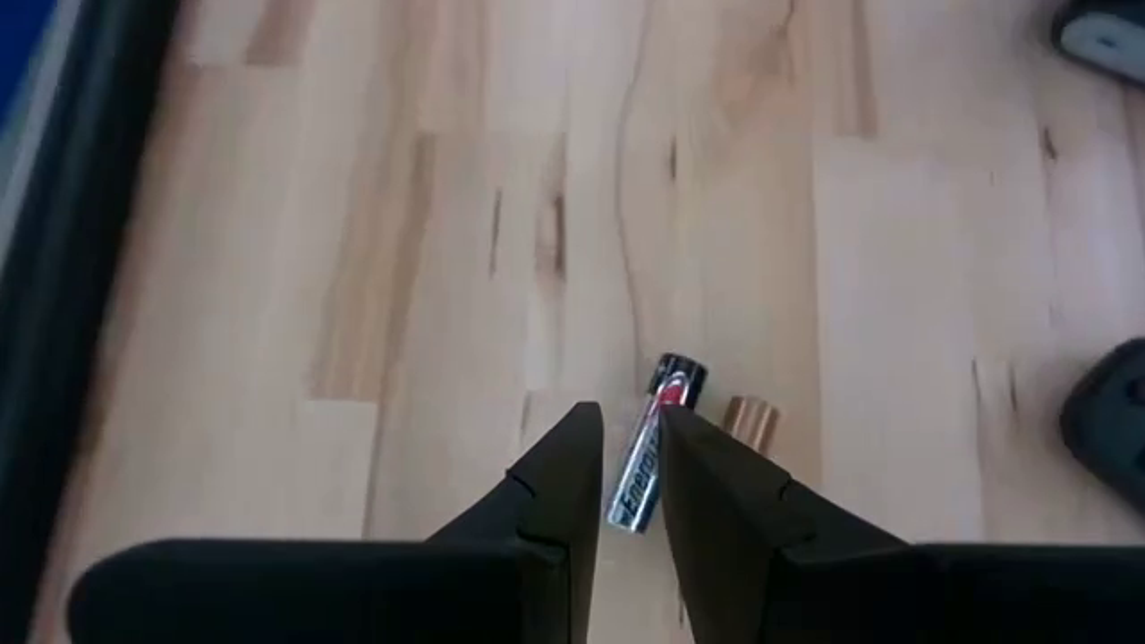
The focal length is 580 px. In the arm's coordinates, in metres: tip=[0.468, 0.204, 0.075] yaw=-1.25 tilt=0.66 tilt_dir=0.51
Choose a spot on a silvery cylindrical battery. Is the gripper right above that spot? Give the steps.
Silvery cylindrical battery: at (677, 378)
Spot straight below the gripper: (643, 452)
Gap right in the picture ≈ 0.011 m
Gap up in the picture ≈ 0.020 m
Picture right, in the arm's axes = (cos(yaw), sin(yaw)) = (cos(-1.25), sin(-1.25)) = (0.315, -0.949)
Picture up, in the arm's axes = (-sin(yaw), cos(yaw)) = (0.949, 0.315)
Move = gap right * picture right + gap up * picture up = 0.011 * (0.315, -0.949) + 0.020 * (0.949, 0.315) = (0.022, -0.004) m
Goal = tip + move = (0.468, 0.204) + (0.022, -0.004) = (0.490, 0.200) m
Distance to move = sqrt(0.022^2 + (-0.004)^2) = 0.022 m
Lined up (within 0.02 m)? 0.022 >= 0.02, so no
